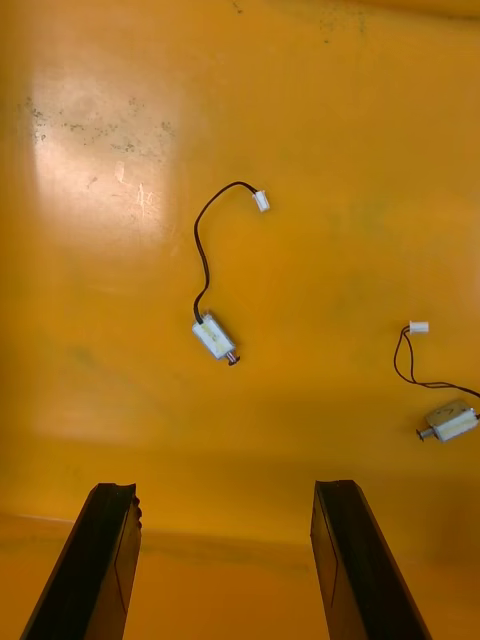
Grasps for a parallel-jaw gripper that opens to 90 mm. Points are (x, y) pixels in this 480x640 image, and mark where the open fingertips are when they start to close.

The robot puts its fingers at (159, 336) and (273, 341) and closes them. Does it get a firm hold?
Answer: Yes

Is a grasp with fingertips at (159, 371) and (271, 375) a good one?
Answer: No

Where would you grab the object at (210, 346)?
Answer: [[178, 344], [245, 313]]

